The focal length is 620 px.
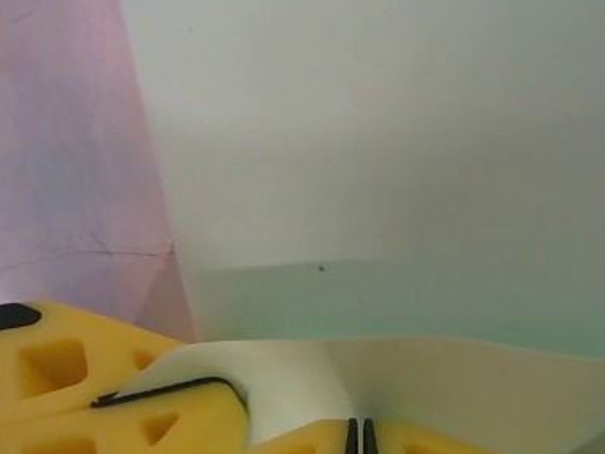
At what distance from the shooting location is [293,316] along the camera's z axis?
0.340ft

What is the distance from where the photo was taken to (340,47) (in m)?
0.082

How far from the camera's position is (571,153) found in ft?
0.214

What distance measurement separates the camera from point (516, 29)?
0.216 feet

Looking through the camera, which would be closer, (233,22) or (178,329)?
(233,22)

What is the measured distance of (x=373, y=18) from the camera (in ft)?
0.255

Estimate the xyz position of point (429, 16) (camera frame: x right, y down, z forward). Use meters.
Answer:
(0.015, -0.025, 0.072)

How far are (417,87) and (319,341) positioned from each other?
41 mm

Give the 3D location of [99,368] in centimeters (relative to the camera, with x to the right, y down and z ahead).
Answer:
(-3.3, 2.3, 10.5)

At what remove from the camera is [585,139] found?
0.210ft

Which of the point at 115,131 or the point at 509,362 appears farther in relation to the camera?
the point at 115,131

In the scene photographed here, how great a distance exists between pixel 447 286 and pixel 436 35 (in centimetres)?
3.2

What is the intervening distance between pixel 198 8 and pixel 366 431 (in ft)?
0.227

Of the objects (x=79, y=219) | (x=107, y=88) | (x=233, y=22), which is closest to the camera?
(x=233, y=22)

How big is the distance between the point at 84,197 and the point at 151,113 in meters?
0.035

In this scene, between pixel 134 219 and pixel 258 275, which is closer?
pixel 258 275

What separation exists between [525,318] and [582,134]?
24 millimetres

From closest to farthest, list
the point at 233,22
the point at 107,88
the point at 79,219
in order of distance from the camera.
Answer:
the point at 233,22, the point at 107,88, the point at 79,219

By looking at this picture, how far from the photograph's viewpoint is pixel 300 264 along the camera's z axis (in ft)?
0.325

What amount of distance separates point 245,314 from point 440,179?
0.049 metres

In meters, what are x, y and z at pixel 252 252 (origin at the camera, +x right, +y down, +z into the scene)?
(-0.008, 0.004, 0.106)

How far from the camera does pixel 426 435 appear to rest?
8.1 centimetres

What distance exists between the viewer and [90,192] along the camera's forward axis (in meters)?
0.138
